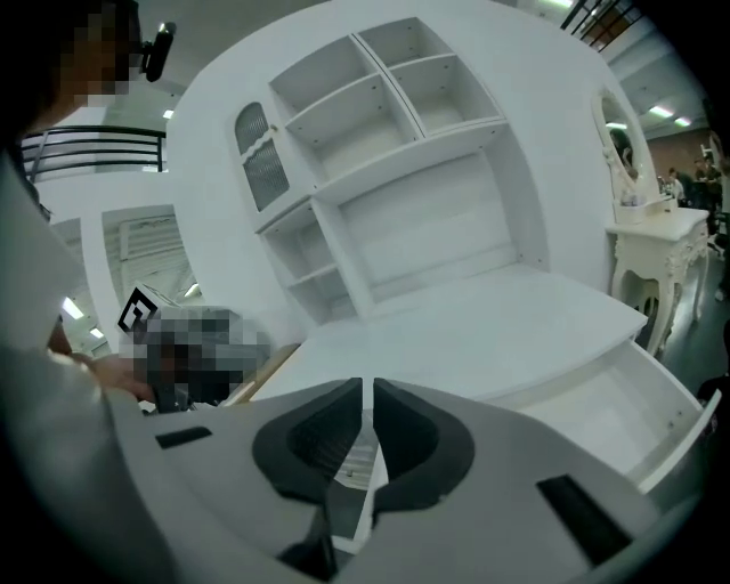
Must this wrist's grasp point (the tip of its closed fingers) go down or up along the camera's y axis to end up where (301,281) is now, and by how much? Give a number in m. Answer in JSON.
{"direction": "up", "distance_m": 0.100}

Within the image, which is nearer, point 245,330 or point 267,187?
point 267,187

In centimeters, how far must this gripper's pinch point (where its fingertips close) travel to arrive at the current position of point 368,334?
46.4

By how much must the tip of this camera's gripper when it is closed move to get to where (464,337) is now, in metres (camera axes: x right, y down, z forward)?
(0.236, 0.050, 0.257)

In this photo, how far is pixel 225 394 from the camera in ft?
0.57

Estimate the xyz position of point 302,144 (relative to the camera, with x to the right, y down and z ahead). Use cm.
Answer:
(-26.7, -62.4, 56.4)

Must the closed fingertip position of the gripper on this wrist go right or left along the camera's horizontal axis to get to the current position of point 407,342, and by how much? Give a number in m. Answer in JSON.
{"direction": "right", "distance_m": 0.115}

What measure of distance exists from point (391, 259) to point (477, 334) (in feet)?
1.71

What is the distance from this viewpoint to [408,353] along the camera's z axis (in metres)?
0.40

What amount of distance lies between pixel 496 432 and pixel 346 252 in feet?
2.23

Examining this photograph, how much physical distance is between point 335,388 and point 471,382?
0.874ft

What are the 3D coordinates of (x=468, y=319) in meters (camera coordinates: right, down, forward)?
(0.270, 0.072, 0.418)

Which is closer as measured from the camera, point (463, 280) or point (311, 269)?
point (463, 280)

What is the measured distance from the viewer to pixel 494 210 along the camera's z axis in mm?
595

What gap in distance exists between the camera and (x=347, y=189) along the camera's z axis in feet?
2.00

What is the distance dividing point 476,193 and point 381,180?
40.5 centimetres

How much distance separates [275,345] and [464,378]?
1.30 metres

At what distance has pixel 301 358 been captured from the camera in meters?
0.58

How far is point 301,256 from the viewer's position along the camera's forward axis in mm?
837

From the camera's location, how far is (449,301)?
556 mm

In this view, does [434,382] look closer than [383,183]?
Yes

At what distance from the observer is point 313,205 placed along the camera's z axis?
0.55m

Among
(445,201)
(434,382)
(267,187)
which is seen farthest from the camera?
(445,201)

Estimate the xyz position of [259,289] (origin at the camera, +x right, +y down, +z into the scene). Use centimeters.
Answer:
(-73.0, -2.7, 106.3)

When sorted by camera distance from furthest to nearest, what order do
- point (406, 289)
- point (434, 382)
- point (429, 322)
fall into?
point (406, 289) → point (429, 322) → point (434, 382)

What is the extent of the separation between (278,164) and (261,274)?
70.8 cm

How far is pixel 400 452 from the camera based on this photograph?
0.222ft
